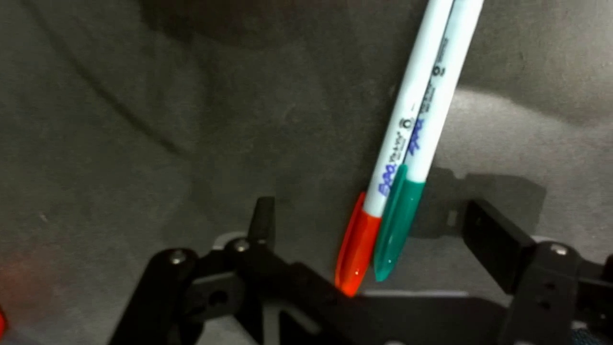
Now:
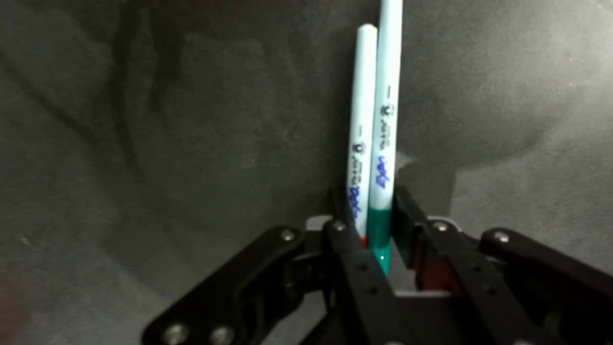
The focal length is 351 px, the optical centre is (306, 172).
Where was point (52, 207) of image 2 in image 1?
[64, 186]
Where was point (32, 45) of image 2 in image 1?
[38, 25]
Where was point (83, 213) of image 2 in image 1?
[92, 193]
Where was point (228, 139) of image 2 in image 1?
[227, 121]
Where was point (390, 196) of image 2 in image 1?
moved
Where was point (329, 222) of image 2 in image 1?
on the gripper
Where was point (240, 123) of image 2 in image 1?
[238, 105]
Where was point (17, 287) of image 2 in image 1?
[38, 261]
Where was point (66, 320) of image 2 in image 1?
[82, 295]
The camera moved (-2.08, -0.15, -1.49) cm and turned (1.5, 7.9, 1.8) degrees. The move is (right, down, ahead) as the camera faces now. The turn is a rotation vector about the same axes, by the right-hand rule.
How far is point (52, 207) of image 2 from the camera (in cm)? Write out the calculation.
Same point in image 1: (64, 186)
Lens distortion: small
With the camera's turn undone = (64, 186) rotated by (-1.5, -7.9, -1.8) degrees = (-15, 207)
Parallax in x = -15 - 52 = -67 px
Pixels from centre = -15 - 306 = -321 px
Depth = (focal length · move right - pixels from centre · move ahead) / parallax = (351 · (-2.08) - (-321) · (-1.49)) / (-67) = (-730.08 - 478.29) / (-67) = -1208.37 / (-67) = 18.0 cm
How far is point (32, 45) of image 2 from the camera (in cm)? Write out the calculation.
Same point in image 1: (38, 25)
Lens distortion: small
With the camera's turn undone = (38, 25) rotated by (-1.5, -7.9, -1.8) degrees = (-50, 28)
Parallax in x = -50 - 32 = -82 px
Pixels from centre = -50 - 306 = -356 px
Depth = (focal length · move right - pixels from centre · move ahead) / parallax = (351 · (-2.08) - (-356) · (-1.49)) / (-82) = (-730.08 - 530.44) / (-82) = -1260.52 / (-82) = 15.4 cm
